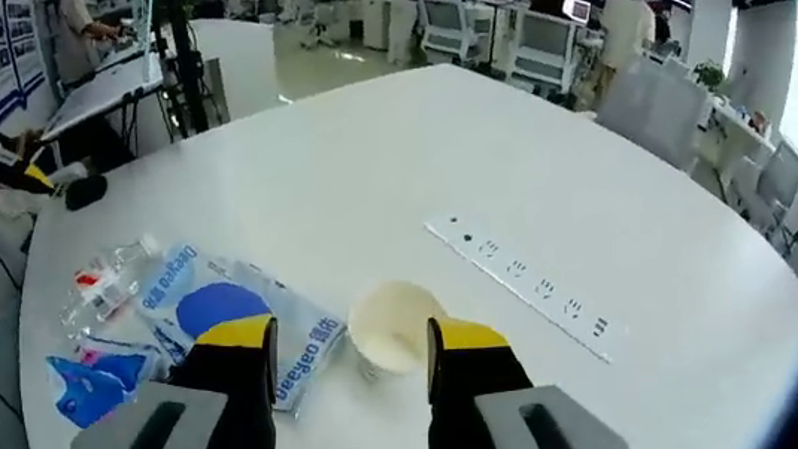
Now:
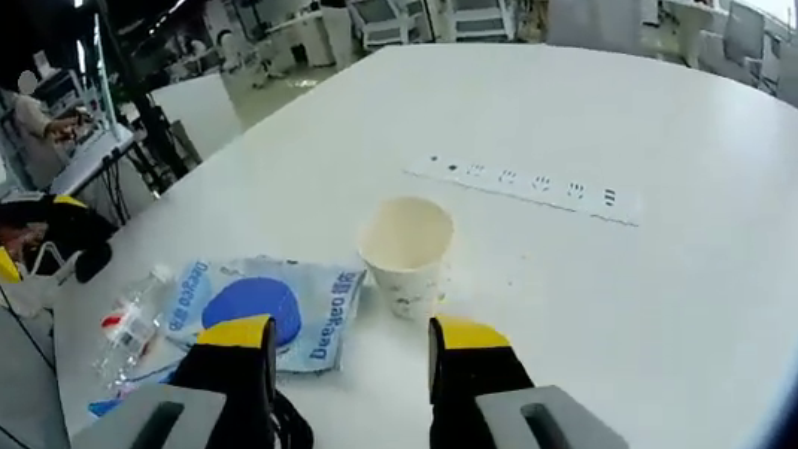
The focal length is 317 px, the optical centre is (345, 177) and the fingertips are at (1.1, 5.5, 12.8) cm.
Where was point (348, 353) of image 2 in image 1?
[309, 402]
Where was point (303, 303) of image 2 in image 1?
[281, 335]
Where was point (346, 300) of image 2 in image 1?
[321, 350]
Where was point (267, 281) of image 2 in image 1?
[252, 295]
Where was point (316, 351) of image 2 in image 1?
[278, 390]
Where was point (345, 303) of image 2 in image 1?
[318, 352]
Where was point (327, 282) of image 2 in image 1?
[308, 323]
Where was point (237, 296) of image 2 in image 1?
[219, 297]
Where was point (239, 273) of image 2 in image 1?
[225, 275]
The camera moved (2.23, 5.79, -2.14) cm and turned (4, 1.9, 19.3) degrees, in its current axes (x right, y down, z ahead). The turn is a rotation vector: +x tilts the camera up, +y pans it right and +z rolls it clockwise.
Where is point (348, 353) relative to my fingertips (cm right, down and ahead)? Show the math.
In image 1: (309, 402)
Lens distortion: too large to triangulate
Depth by eye ~ 22.5 cm
Right of the camera ~ 0.3 cm
Down from the camera ~ 14.0 cm
From the fingertips = (right, down, depth) - fingertips = (0.3, 14.0, 22.5) - (1.1, 5.5, 12.8) = (-0.8, 8.5, 9.7) cm
Between the fingers? no
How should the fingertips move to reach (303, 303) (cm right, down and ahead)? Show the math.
In image 1: (281, 335)
Lens distortion: too large to triangulate
Depth by eye ~ 26.2 cm
Right of the camera ~ -3.7 cm
Down from the camera ~ 11.1 cm
From the fingertips = (right, down, depth) - fingertips = (-3.7, 11.1, 26.2) - (1.1, 5.5, 12.8) = (-4.8, 5.6, 13.4) cm
Between the fingers? no
